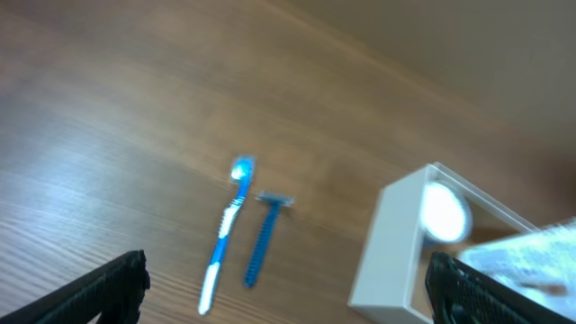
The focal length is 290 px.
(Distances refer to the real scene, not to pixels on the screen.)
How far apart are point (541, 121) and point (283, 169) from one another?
23.48 inches

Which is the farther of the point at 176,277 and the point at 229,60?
the point at 229,60

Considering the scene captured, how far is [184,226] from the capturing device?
0.338 metres

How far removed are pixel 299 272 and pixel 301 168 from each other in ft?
0.463

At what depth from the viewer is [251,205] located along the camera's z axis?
37.5 centimetres

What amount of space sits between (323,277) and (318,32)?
0.438 metres

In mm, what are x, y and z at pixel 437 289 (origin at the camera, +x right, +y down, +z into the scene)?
(46, 39, 89)

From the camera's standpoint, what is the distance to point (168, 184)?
0.350 metres

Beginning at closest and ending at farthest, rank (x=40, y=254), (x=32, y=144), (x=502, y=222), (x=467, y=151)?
(x=40, y=254) → (x=32, y=144) → (x=502, y=222) → (x=467, y=151)

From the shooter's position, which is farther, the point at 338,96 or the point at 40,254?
the point at 338,96

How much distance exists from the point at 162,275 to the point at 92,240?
0.265 ft

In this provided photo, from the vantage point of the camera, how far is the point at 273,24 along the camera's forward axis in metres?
0.526

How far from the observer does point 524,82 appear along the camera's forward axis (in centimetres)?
55.9

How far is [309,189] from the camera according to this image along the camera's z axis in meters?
0.413

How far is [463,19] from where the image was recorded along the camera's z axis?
497 millimetres

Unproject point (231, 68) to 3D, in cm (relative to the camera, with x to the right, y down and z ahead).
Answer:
(-8.9, -14.6, 45.4)

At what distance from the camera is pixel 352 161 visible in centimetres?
45.9
